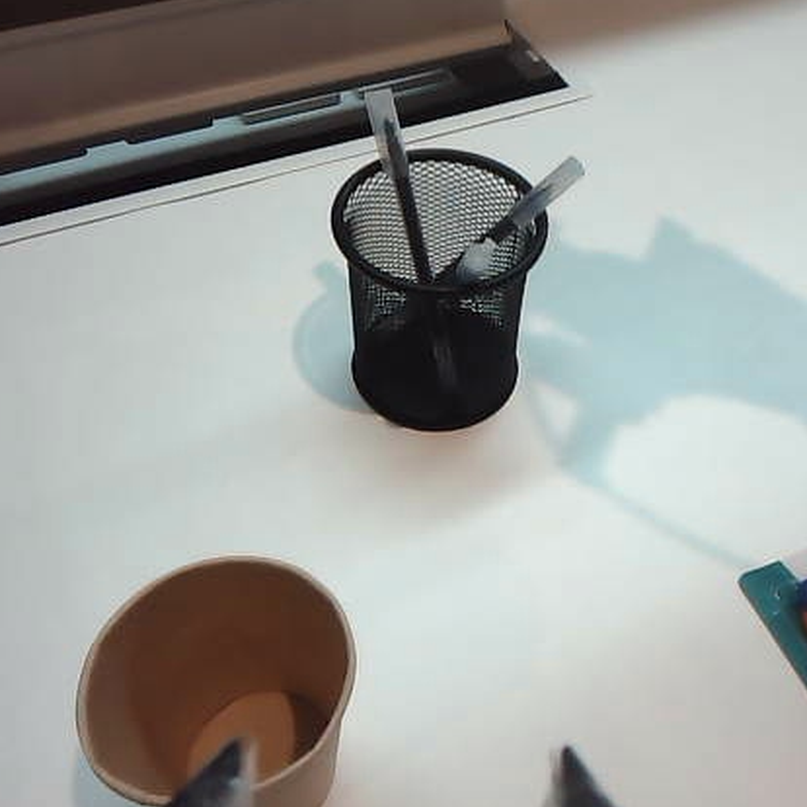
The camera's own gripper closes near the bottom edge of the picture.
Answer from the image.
Sideways, where's the beige paper cup compared to the fingertips? Answer in inches. Number only. Use signs: + is right. Answer: -3.1
Estimate the distance between the fingertips and the pen container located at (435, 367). Answer in inches. Number only. Answer: 12.0
Forward distance along the gripper's axis, fingertips to the beige paper cup? Answer in inches. Number only. Answer: 6.5
